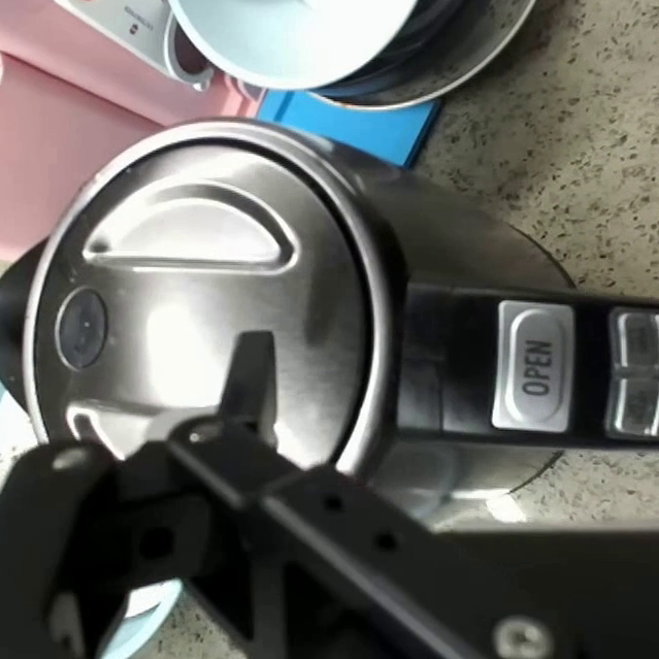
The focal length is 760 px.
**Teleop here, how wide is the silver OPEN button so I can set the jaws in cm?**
1.7 cm

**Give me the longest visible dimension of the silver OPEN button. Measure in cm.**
2.9 cm

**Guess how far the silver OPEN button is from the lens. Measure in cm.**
16.9 cm

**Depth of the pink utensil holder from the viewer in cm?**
37.0 cm

